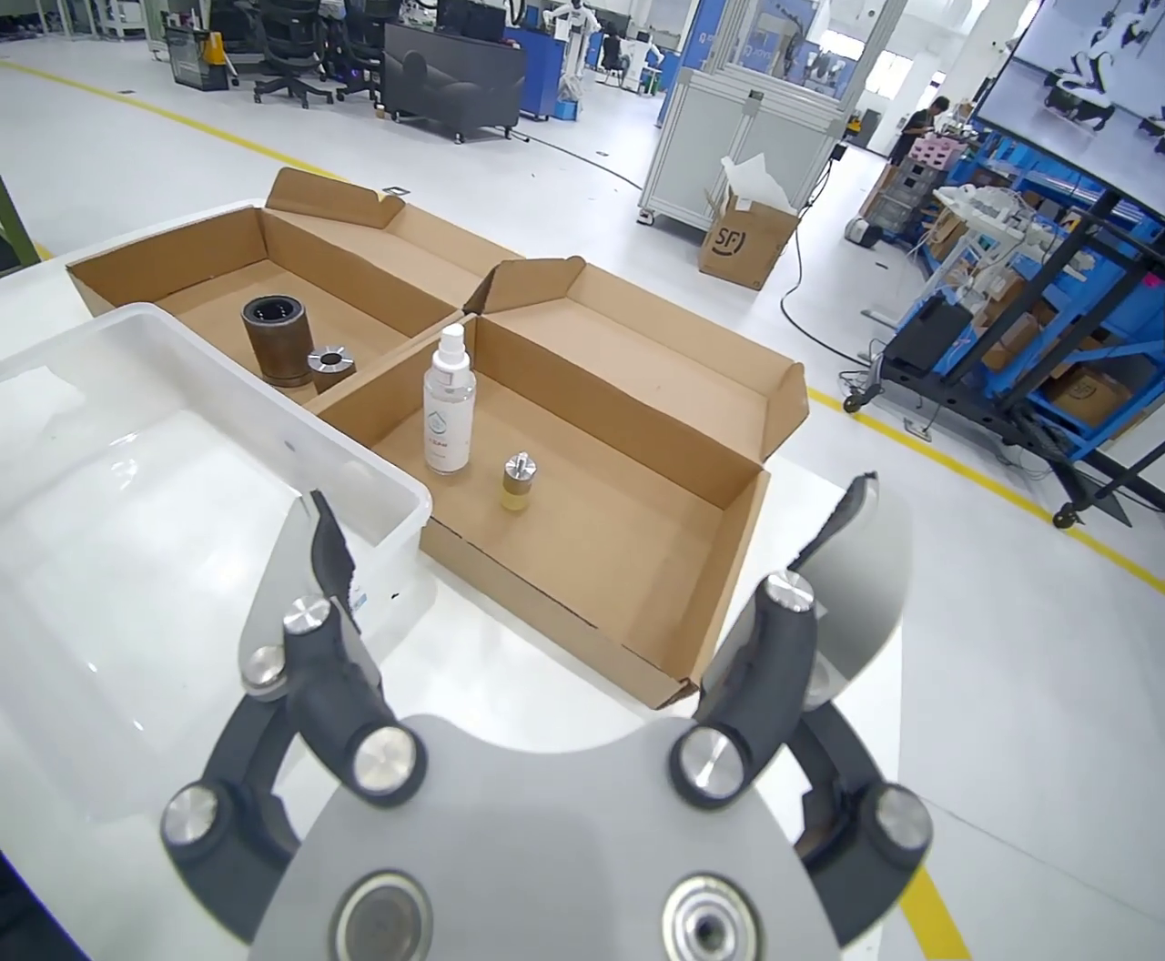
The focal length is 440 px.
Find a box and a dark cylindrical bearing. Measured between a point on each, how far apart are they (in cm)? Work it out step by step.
Box: pixel (742, 248), depth: about 214.0 cm
Dark cylindrical bearing: pixel (277, 321), depth: about 36.9 cm
Gap in the image plane: about 147.6 cm
Depth gap = 214.0 - 36.9 = 177.1 cm
Total distance = sqrt(gap in the image plane^2 + depth gap^2) = sqrt(147.6^2 + 177.1^2) = 230.5 cm
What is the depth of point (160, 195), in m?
1.743
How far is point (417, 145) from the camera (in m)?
2.738
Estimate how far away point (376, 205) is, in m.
0.634
